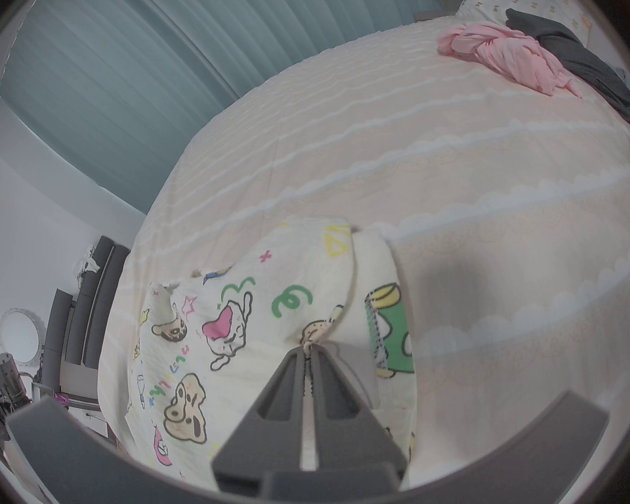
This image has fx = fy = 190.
(1) does pixel (x=186, y=291) exceed 10 cm in distance from the camera
(A) No
(B) Yes
Solution: B
(2) Of pixel (x=336, y=197) and pixel (x=465, y=209), is the latter farther from the camera?
(A) No
(B) Yes
Solution: A
(3) Check which of pixel (x=430, y=349) and pixel (x=319, y=120) is farther from the camera.
(A) pixel (x=319, y=120)
(B) pixel (x=430, y=349)
Solution: A
(4) Range to pixel (x=437, y=322)?
(A) 13.5 cm
(B) 6.4 cm
(C) 9.3 cm
Solution: C
(5) How far back from the lens is pixel (x=422, y=278)?
(A) 17.2 cm
(B) 10.7 cm
Solution: B
(6) How far would I have to move to get from pixel (x=430, y=349) to pixel (x=465, y=209) in a straight line?
(A) 9.6 cm
(B) 21.6 cm
(C) 14.4 cm
(D) 6.4 cm
Solution: A
